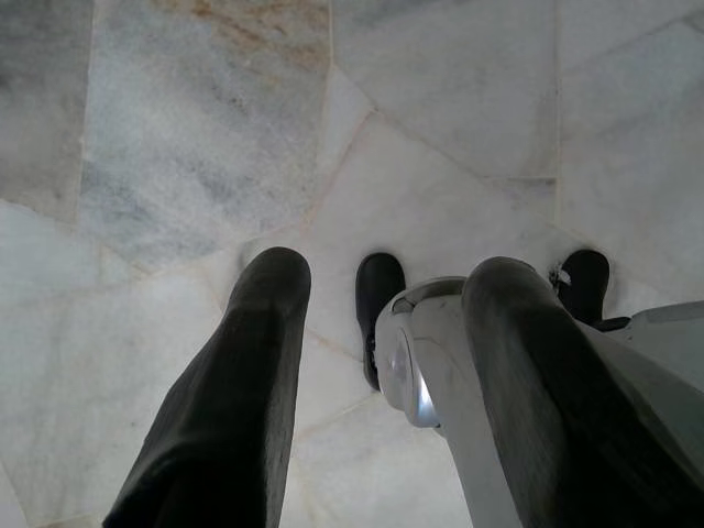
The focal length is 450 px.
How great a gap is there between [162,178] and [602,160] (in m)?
0.629

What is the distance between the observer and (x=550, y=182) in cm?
64.5

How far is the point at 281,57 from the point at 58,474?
0.690m

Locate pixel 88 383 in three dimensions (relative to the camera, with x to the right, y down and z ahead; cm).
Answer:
(-39.2, 17.5, 65.2)

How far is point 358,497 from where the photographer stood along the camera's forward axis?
67.8cm

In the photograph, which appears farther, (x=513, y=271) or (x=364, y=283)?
(x=364, y=283)

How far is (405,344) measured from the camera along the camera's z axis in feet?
0.985

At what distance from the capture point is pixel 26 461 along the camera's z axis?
66.2 centimetres

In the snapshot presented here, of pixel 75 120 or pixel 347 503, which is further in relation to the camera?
pixel 347 503

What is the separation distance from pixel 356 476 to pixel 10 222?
24.39 inches

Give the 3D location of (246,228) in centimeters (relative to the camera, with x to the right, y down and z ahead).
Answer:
(-15.4, -5.0, 63.2)

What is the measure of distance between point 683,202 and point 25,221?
3.118 feet

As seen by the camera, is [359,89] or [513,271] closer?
[513,271]

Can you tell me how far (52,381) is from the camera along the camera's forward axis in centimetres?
65.0

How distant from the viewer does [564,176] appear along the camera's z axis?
645 millimetres

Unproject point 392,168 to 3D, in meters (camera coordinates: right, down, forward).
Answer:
(0.051, -0.134, 0.631)

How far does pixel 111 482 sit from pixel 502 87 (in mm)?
813

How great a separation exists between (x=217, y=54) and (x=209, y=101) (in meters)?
0.064

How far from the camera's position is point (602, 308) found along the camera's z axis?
2.130ft

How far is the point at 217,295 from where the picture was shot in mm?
641

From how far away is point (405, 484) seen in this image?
678 millimetres
